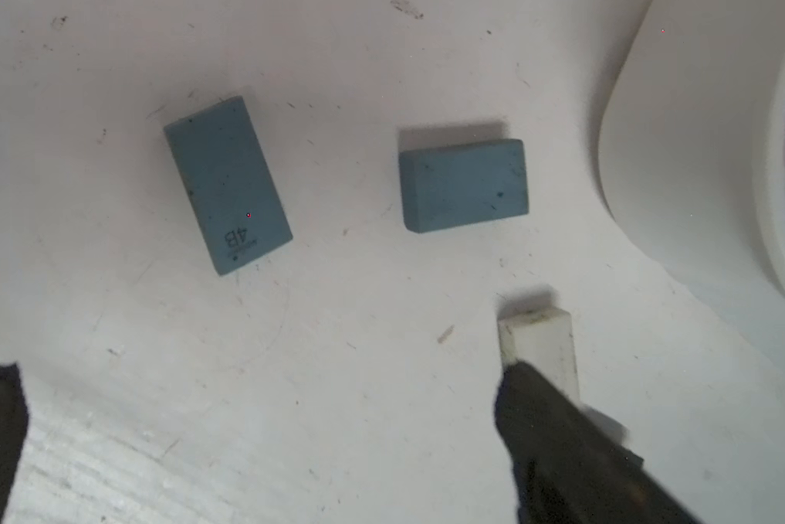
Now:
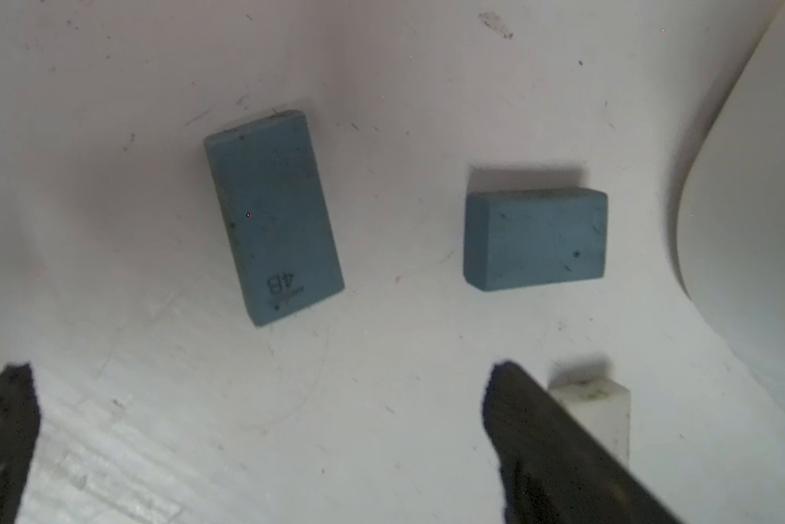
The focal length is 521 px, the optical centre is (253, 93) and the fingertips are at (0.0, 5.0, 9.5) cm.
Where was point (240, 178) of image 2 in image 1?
[194, 155]
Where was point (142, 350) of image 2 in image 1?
[129, 306]
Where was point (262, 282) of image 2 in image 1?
[220, 238]
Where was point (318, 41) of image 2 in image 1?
[252, 38]
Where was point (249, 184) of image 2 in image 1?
[202, 159]
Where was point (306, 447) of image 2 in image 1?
[280, 382]
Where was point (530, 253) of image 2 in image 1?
[456, 196]
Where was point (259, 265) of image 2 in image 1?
[217, 224]
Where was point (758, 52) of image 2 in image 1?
[654, 5]
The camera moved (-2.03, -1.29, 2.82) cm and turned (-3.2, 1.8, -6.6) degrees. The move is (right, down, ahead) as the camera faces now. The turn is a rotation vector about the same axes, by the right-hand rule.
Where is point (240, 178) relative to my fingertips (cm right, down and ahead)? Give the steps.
In image 1: (194, 155)
Lens distortion: small
With the camera's turn undone = (194, 155) rotated by (3.2, -1.8, 6.6) degrees = (173, 118)
Shift in x = 173 - 240 = -67 px
Pixels from centre = 173 - 253 = -80 px
Depth = (focal length * move right - pixels from centre * move ahead) / shift = (521 * (-2.03) - (-80) * 2.82) / (-67) = (-1057.63 - (-225.6)) / (-67) = -832.03 / (-67) = 12.4 cm
Right of the camera = (x - centre x) * depth / focal length = (240 - 253) * 12.4 / 521 = -0.3 cm
Down from the camera = (y - centre y) * depth / focal length = (178 - 93) * 12.4 / 521 = 2.0 cm
From the fingertips = (right, down, depth) - fingertips = (-0.3, 2.0, 12.4) - (0.0, 5.0, 9.5) = (-0.3, -3.0, 2.9) cm
Is that point where the fingertips would close? no
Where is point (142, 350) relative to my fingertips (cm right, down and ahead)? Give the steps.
In image 1: (129, 306)
Lens distortion: small
With the camera's turn undone = (129, 306) rotated by (3.2, -1.8, 6.6) degrees = (92, 258)
Shift in y = 258 - 350 = -92 px
Pixels from centre = 258 - 93 = 165 px
Depth = (focal length * move down - pixels from centre * move ahead) / shift = (521 * (-1.29) - 165 * 2.82) / (-92) = (-672.09 - 465.3) / (-92) = -1137.39 / (-92) = 12.4 cm
Right of the camera ~ -2.7 cm
Down from the camera ~ 5.7 cm
From the fingertips = (right, down, depth) - fingertips = (-2.7, 5.7, 12.4) - (0.0, 5.0, 9.5) = (-2.7, 0.7, 2.9) cm
Is that point where the fingertips would close? no
